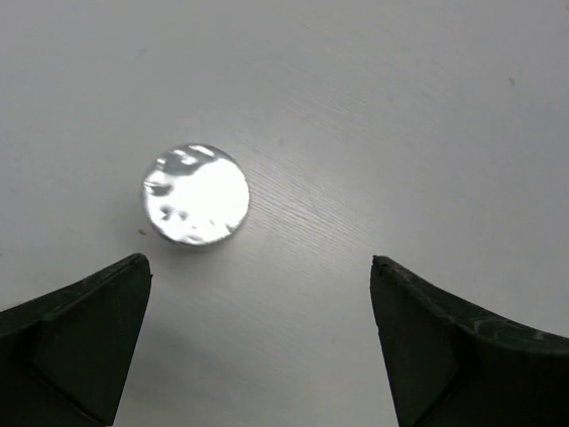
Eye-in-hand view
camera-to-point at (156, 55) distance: 367mm
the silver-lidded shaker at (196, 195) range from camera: 213mm
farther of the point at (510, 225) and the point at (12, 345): the point at (510, 225)
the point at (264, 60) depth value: 383mm
